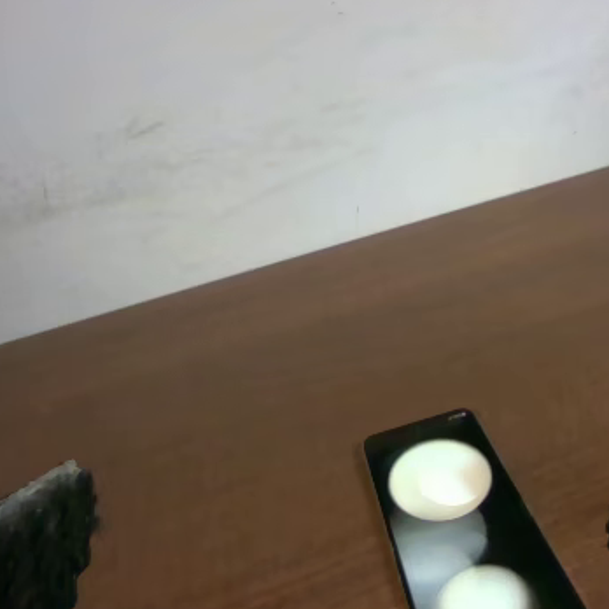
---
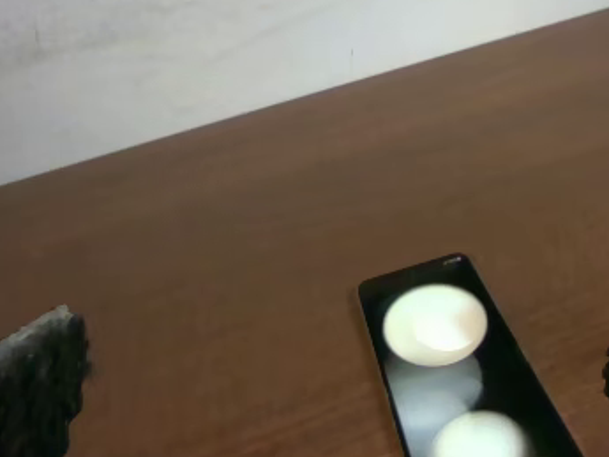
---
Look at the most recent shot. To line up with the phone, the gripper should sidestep right.
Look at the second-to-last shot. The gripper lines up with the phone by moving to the right.
